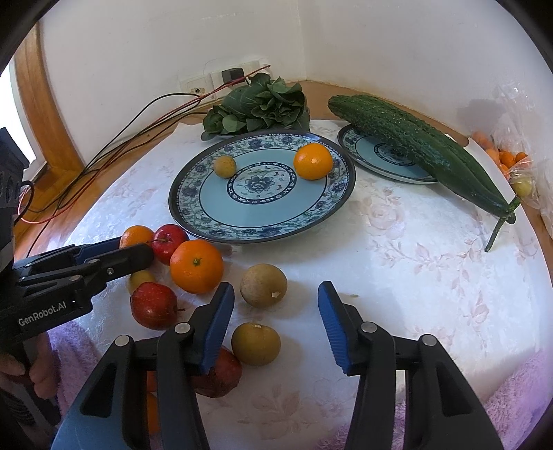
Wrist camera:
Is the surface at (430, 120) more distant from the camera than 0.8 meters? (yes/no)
No.
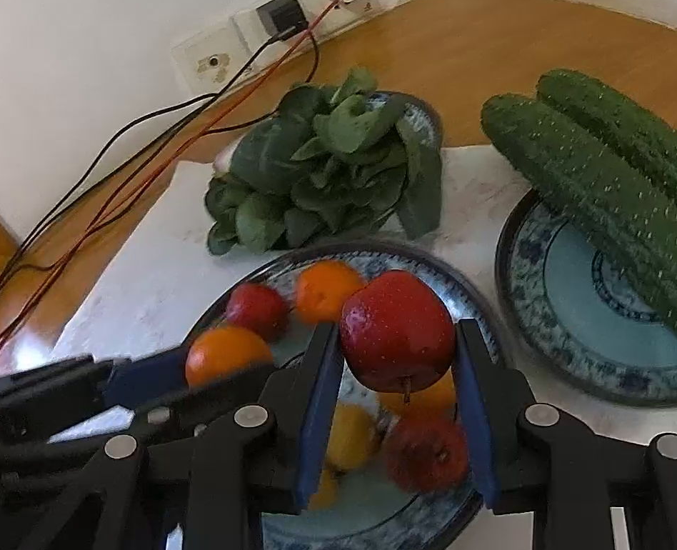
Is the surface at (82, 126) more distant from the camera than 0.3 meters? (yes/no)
Yes.
